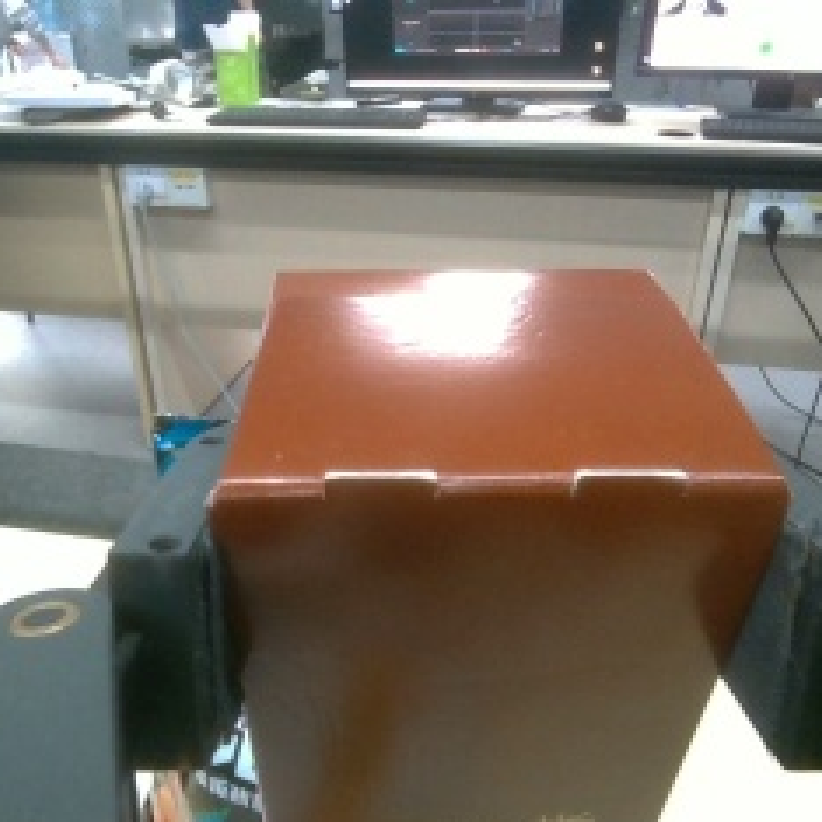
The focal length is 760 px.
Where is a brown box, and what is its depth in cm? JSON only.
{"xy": [501, 498], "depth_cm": 7.0}
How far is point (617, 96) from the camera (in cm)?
164.8
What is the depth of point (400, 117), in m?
1.481
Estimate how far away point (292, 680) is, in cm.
8.2
